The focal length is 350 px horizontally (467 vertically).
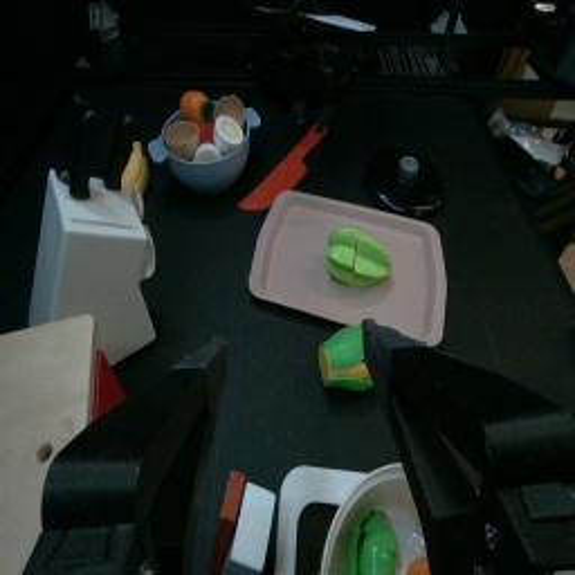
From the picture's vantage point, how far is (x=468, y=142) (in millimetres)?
616

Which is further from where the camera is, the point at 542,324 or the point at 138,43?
the point at 138,43

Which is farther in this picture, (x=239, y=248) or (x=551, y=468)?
(x=239, y=248)

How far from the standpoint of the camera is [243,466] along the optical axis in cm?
33.6

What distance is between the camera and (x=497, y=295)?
454 mm

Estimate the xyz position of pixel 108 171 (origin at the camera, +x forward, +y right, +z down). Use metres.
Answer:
(0.333, -0.171, -0.084)

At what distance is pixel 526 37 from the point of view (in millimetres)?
735

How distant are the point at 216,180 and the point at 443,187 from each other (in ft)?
1.117

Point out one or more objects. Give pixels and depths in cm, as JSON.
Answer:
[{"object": "white knife block", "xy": [79, 261], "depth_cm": 30.4}, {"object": "pink board", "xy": [427, 281], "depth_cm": 45.7}]

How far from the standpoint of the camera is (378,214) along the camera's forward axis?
1.654ft

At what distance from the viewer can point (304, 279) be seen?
453mm

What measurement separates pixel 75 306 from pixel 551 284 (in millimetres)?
568

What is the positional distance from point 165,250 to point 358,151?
33.7cm

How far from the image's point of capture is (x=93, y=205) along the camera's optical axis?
31.7 centimetres

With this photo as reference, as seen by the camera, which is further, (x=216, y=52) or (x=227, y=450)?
(x=216, y=52)

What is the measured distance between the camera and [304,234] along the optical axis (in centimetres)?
49.3

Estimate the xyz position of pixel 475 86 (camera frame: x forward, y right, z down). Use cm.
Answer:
(68.7, 36.7, -30.1)

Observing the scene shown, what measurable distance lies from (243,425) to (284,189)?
0.288 m
